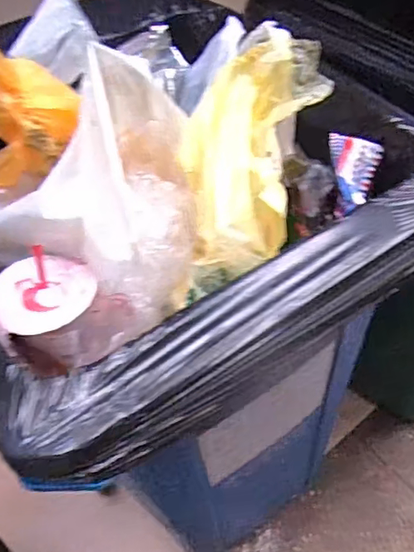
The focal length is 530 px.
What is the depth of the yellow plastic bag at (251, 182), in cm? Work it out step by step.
Endpoints: (270, 20), (179, 310)
True size: about 29.1 cm
Size in pixels = sqrt((270 - 179)^2 + (310 - 20)^2) = 304 px
Distance = focal length * true size / size in pixels = 530 * 29.1 / 304 = 50.7 cm
